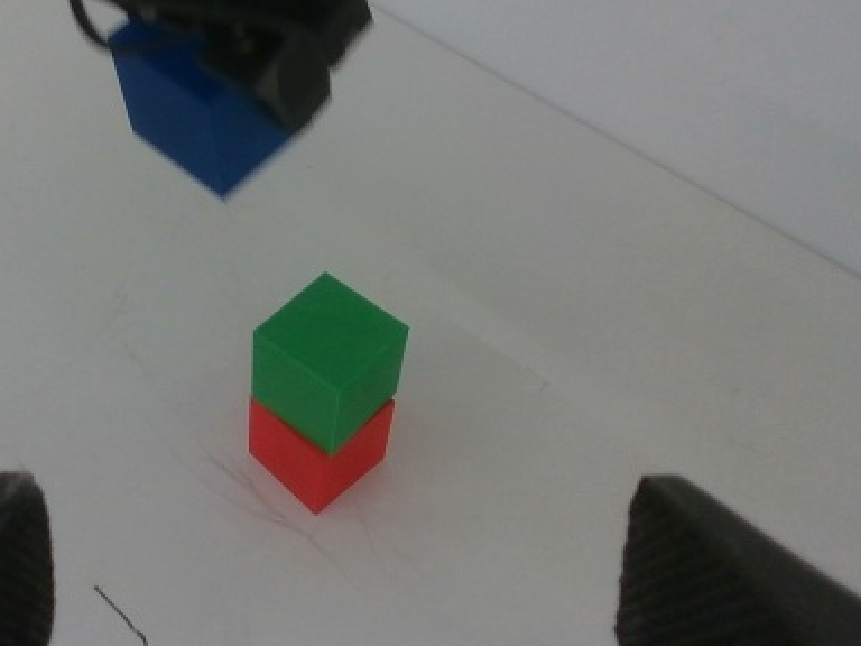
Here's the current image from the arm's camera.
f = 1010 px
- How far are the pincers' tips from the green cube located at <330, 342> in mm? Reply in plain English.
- Around 321 mm to the green cube located at <330, 342>.
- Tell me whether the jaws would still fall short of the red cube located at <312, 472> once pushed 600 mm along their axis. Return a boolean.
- false
